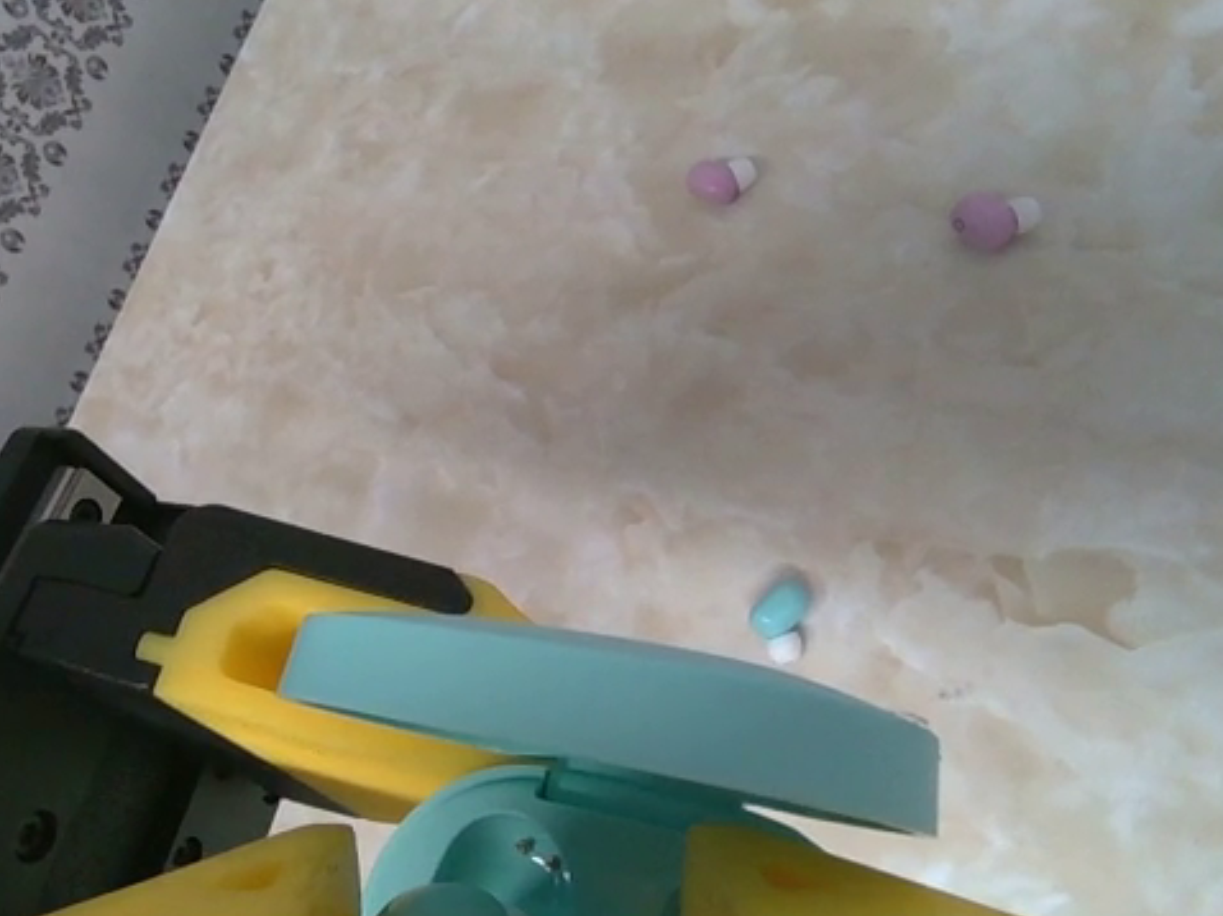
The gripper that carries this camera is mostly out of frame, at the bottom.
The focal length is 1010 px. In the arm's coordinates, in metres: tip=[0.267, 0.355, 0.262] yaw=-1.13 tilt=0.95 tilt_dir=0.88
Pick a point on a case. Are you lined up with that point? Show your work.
Case: at (594, 699)
Spot straight below the gripper: (524, 874)
Error right in the image ≈ 0.017 m
Error up in the image ≈ 0.012 m
Image right, in the arm's axes = (cos(yaw), sin(yaw)) = (cos(-1.13), sin(-1.13)) = (0.427, -0.904)
Image up, in the arm's axes = (-sin(yaw), cos(yaw)) = (0.904, 0.427)
Move = error right * image right + error up * image up = 0.017 * (0.427, -0.904) + 0.012 * (0.904, 0.427) = (0.018, -0.010) m
New position = tip + move = (0.267, 0.355) + (0.018, -0.010) = (0.285, 0.345) m
Distance to move = sqrt(0.018^2 + (-0.010)^2) = 0.021 m
Lined up (within 0.02 m)? 0.021 >= 0.02, so no
